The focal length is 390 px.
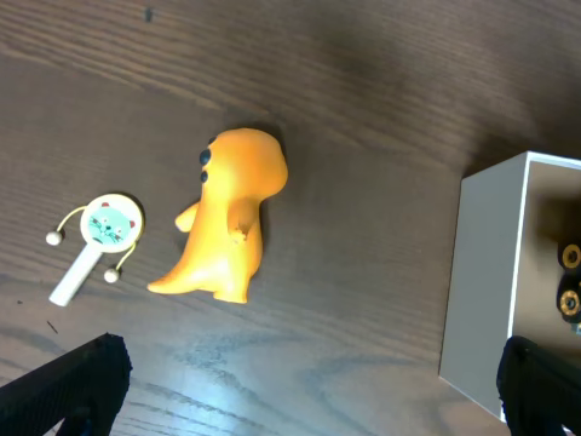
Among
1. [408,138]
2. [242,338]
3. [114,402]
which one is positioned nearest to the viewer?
[114,402]

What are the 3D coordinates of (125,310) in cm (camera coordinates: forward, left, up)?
(34.3, 14.1, -8.0)

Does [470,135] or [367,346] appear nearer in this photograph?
[367,346]

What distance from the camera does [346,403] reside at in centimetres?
34.3

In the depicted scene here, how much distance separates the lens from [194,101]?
0.366 metres

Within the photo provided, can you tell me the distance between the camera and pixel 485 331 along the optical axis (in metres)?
0.285

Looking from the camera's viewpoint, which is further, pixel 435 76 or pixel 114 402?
pixel 435 76

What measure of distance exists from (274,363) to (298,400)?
3.8 centimetres

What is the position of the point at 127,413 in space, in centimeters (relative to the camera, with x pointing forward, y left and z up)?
(33.5, 13.7, -16.5)

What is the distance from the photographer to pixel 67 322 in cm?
34.0

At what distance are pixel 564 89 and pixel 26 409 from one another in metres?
0.482

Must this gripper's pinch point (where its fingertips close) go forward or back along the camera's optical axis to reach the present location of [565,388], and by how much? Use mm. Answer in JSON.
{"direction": "back", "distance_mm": 28}

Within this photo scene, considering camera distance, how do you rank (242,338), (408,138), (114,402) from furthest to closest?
(408,138) > (242,338) > (114,402)

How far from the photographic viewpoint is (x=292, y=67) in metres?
0.373

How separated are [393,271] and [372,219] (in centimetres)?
5.2

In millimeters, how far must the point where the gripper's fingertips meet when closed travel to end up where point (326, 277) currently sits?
261

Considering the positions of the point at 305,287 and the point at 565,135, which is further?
the point at 565,135

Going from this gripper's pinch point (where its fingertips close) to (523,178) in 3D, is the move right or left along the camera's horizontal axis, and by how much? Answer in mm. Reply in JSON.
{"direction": "right", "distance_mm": 164}

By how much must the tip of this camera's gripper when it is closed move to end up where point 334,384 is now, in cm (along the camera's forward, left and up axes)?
(25.0, -3.6, -11.3)

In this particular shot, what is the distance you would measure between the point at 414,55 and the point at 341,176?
0.471 ft

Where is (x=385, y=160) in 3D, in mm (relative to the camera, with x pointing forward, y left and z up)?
(368, -90, 54)

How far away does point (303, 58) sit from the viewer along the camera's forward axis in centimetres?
37.5

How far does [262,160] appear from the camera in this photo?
30.6 centimetres

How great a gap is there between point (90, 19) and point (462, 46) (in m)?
0.358

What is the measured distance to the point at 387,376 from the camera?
34.7 cm

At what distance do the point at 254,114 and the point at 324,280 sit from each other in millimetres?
165

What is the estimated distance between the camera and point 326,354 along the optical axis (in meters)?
0.347
